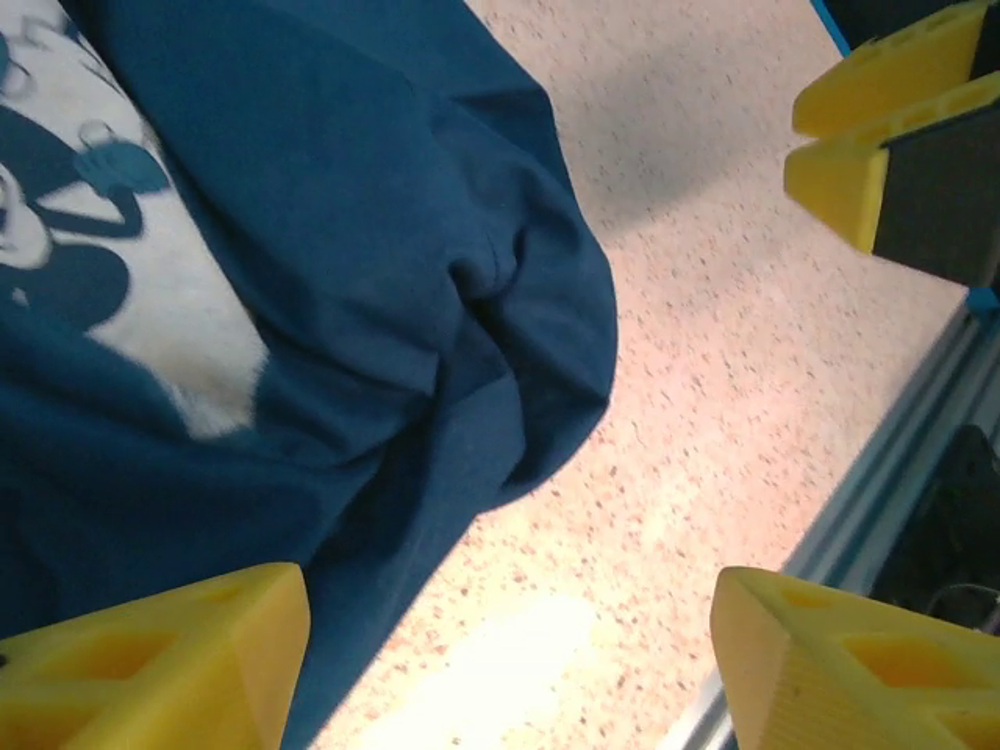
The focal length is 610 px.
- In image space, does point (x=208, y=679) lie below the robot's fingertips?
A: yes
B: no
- A
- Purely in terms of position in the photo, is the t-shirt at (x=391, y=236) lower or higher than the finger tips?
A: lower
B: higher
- B
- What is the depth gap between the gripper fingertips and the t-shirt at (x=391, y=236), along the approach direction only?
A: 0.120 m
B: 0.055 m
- A
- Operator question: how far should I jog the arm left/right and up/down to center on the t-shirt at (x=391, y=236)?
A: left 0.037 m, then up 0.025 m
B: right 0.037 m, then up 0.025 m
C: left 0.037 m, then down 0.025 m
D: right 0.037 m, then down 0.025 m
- A
